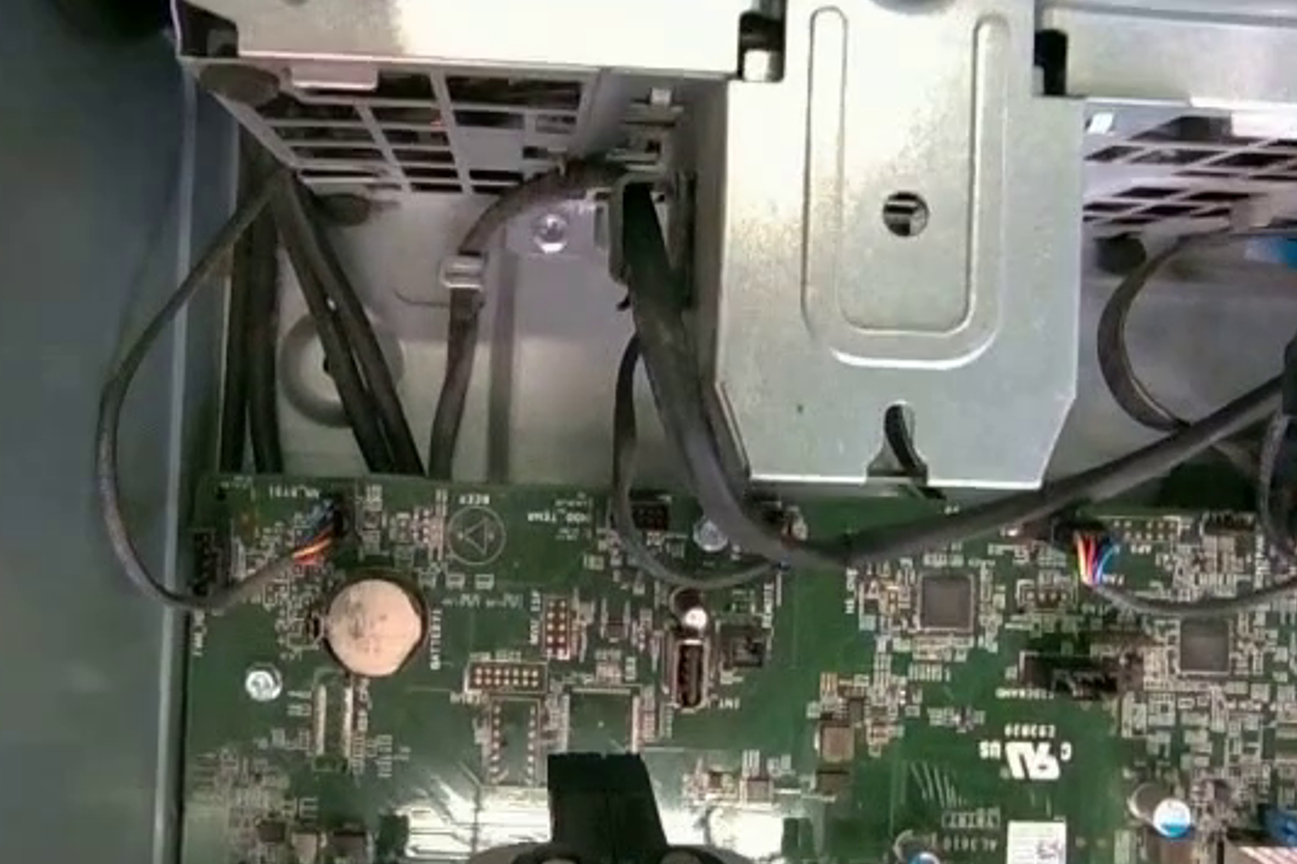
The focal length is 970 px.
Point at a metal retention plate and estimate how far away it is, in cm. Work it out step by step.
Position in the image: (901, 178)
Endpoints: (725, 157), (1078, 167)
Size in the image = √((1078 - 725)² + (167 - 157)²) = 353 px
Physical size ≈ 4.7 cm
Depth = focal length × physical size / size in the image = 970 × 4.7 / 353 = 12.9 cm
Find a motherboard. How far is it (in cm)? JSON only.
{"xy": [945, 719], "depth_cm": 20.8}
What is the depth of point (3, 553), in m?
0.137
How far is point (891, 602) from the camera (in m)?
0.208
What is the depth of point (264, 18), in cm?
12.7
